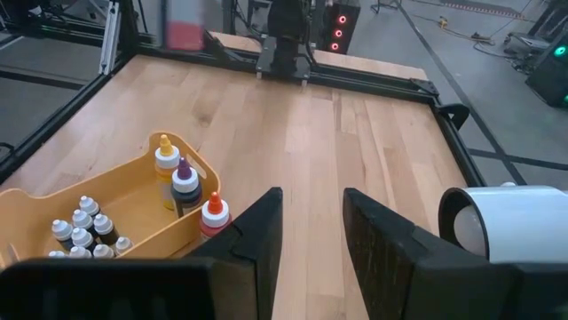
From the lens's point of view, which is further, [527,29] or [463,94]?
[527,29]

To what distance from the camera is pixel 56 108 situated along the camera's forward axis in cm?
50.2

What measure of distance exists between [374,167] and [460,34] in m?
4.07

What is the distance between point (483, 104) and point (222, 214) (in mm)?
2977

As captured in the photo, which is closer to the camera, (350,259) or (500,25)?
(350,259)

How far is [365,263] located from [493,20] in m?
4.89

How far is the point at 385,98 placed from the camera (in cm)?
69.4

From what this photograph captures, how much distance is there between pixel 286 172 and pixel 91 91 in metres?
0.42

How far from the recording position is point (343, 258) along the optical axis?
0.38 m

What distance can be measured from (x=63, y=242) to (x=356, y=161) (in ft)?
1.42

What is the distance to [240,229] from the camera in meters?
0.07

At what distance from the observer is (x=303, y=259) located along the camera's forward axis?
0.37 metres

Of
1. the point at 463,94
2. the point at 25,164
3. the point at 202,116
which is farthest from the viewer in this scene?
the point at 463,94

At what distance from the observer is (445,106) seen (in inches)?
25.23

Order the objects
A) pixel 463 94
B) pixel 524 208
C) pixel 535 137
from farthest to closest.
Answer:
pixel 463 94 → pixel 535 137 → pixel 524 208

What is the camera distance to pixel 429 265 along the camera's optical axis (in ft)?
0.18

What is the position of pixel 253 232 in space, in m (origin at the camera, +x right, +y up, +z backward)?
(-0.007, -0.018, -0.071)

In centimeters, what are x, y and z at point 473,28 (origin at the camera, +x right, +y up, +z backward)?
(243.5, 168.7, -365.6)

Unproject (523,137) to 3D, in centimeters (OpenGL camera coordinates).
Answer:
(190.3, 17.7, -226.4)

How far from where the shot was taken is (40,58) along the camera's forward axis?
6.667 feet

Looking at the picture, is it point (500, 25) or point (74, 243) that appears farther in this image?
point (500, 25)

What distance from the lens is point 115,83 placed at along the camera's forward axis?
23.04 inches

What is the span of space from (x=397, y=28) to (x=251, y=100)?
12.322 feet
